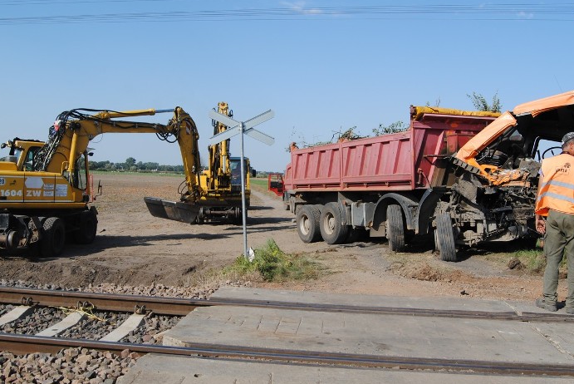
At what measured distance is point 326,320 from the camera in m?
6.59

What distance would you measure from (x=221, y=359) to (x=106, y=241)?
11775 millimetres

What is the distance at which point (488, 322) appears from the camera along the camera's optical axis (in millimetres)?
6627

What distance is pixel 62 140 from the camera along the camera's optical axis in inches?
550

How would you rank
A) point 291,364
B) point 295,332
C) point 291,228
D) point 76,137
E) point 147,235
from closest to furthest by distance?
point 291,364 < point 295,332 < point 76,137 < point 147,235 < point 291,228

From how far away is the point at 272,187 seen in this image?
37910 mm

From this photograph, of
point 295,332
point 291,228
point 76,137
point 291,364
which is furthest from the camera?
point 291,228

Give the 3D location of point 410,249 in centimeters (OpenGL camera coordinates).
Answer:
(296, -138, -1338)

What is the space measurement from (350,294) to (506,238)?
4495 millimetres

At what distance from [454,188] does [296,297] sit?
5.06m

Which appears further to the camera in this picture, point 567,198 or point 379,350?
point 567,198

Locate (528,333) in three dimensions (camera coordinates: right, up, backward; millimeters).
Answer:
(2662, -1559, -6185)

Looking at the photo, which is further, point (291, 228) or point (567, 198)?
point (291, 228)

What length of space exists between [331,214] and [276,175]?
24.5m

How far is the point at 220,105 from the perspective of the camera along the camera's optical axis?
68.6 feet

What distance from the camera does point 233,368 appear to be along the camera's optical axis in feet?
16.4

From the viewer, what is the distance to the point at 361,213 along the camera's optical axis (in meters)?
14.0

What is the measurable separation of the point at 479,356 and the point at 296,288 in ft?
13.3

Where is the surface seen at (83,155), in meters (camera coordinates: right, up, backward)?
(-5.34, 0.97, -14.65)

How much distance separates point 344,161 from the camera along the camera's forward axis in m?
14.6

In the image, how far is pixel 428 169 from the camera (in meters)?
11.9

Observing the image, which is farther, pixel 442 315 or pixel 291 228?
pixel 291 228

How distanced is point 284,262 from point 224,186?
1073 centimetres
